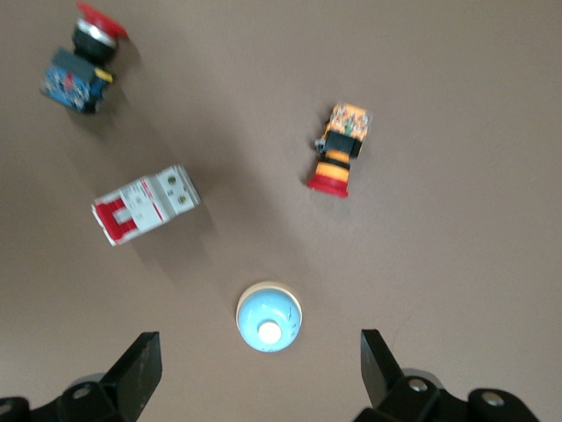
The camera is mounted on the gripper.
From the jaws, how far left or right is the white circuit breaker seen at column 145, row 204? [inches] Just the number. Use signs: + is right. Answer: -3.6
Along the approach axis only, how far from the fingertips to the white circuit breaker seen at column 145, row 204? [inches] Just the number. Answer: 3.8
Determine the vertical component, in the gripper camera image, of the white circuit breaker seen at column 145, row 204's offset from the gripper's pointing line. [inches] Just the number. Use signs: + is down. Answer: -2.2
